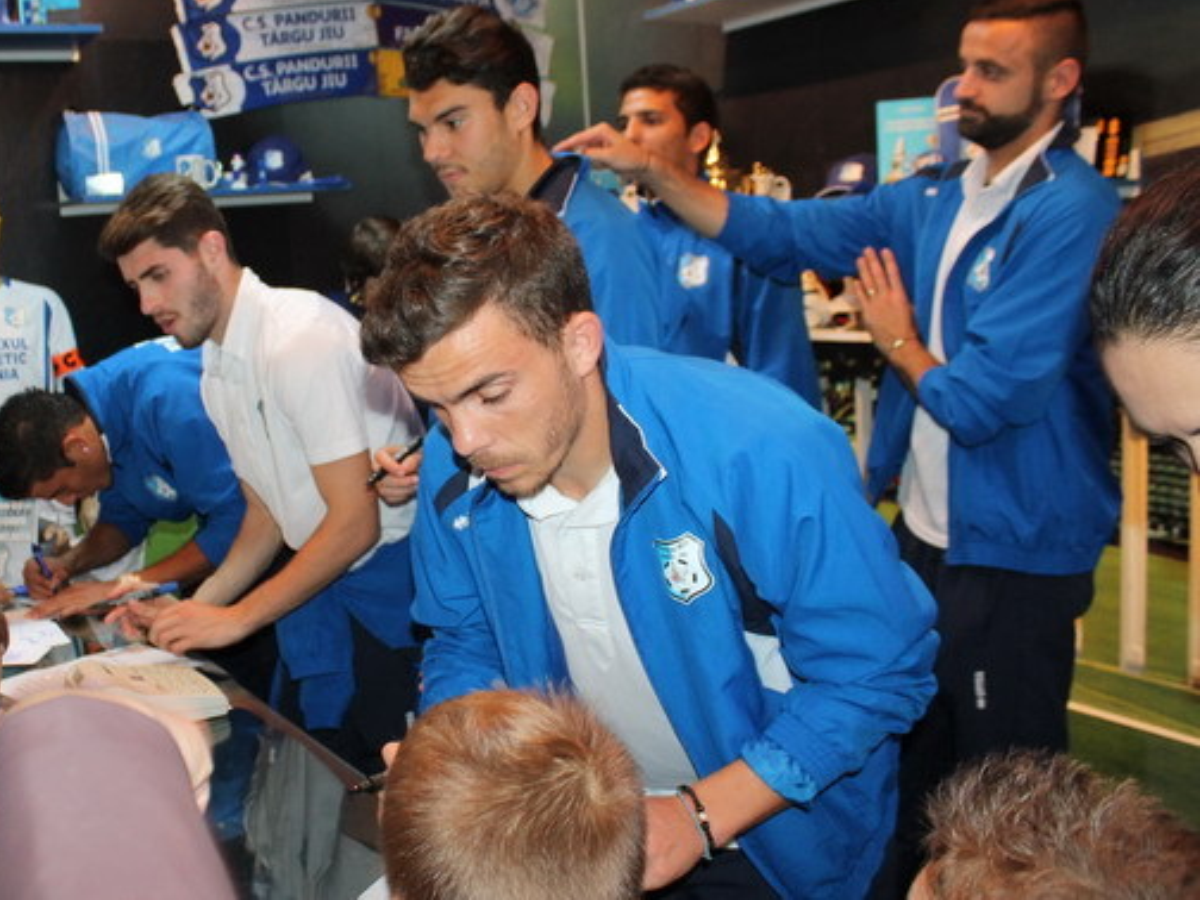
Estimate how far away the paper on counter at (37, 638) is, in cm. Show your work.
Edges: (7, 643), (71, 642)
Physical span ≈ 13.7 cm
Apparent span = √((71 − 7)² + (643 − 642)²) = 64 px
Focal length ≈ 1310 px
Depth = focal length × physical span ÷ apparent span = 1310 × 13.7 ÷ 64 = 280.4 cm
